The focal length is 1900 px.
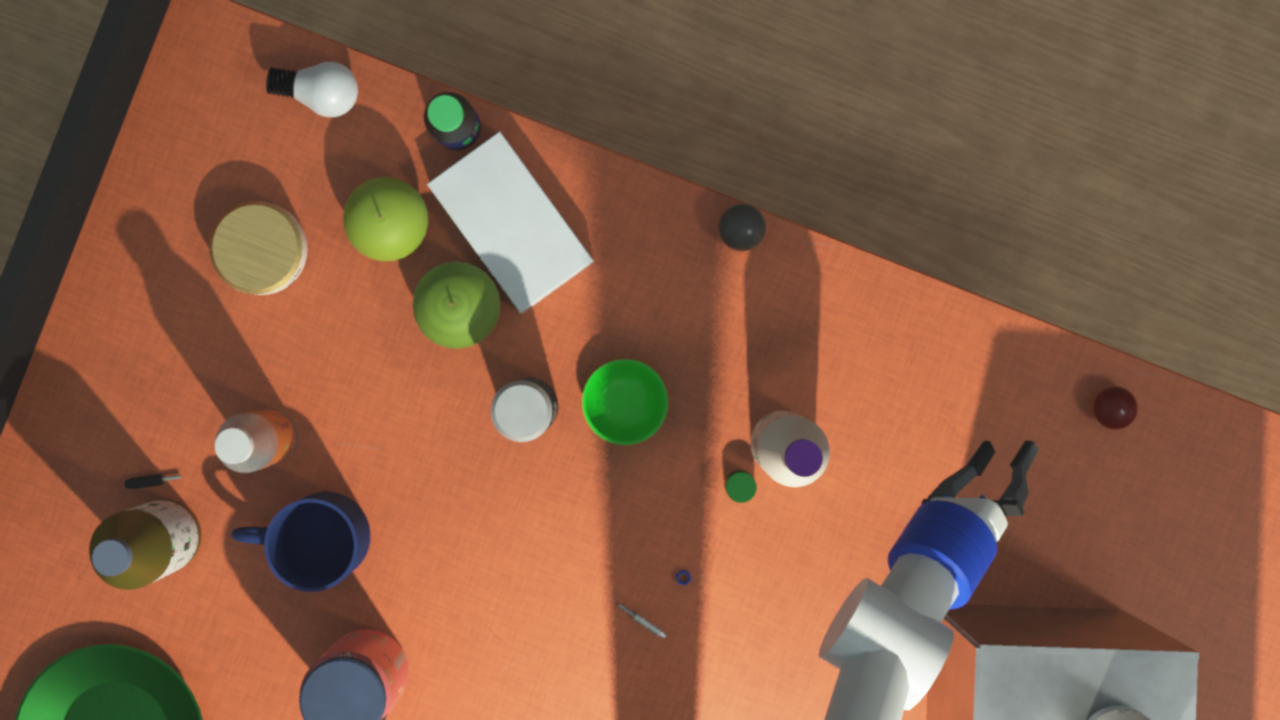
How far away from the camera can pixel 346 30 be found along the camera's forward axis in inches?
103.94

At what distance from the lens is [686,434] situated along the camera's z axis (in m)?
1.77

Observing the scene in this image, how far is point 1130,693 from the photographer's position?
5.012ft

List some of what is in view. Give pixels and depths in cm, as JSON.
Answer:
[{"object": "box", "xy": [510, 222], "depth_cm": 172.9}, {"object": "bottle", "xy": [452, 121], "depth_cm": 165.7}]

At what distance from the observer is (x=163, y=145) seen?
69.42 inches

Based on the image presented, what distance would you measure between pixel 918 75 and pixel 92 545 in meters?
1.44

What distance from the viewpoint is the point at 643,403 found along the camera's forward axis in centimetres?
176.2

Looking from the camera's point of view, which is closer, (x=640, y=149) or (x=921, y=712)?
(x=921, y=712)

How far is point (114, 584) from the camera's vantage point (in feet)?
5.36

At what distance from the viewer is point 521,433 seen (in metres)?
1.63

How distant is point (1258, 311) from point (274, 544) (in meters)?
1.53

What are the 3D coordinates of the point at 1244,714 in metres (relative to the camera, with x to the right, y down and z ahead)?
(0.562, 0.330, 1.769)

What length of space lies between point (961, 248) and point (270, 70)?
1.21 meters

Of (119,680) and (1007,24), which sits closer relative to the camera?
(119,680)

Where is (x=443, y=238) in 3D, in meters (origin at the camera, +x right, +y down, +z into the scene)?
(-0.182, -0.113, 1.764)

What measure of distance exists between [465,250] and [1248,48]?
1.38 metres

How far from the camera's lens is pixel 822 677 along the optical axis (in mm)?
1769
